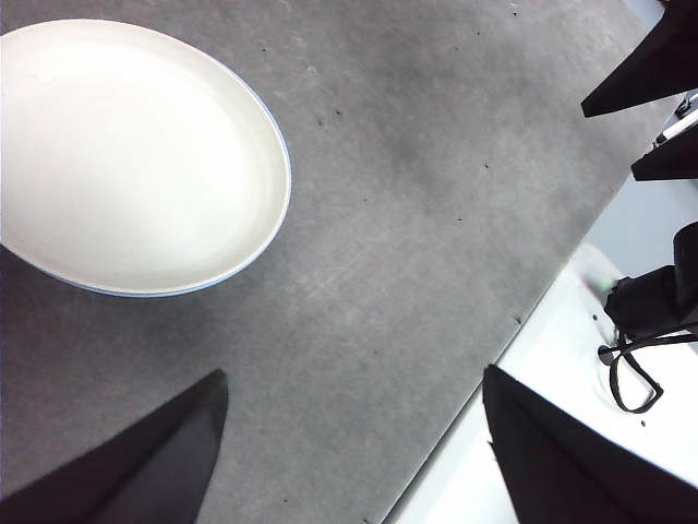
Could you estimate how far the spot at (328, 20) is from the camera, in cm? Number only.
48.4
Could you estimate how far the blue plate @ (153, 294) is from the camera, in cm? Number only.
28.9
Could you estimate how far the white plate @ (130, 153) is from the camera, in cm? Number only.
34.5
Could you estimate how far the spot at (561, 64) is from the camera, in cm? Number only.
64.8
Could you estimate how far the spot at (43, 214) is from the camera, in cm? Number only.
30.2
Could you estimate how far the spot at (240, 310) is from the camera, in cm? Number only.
34.5
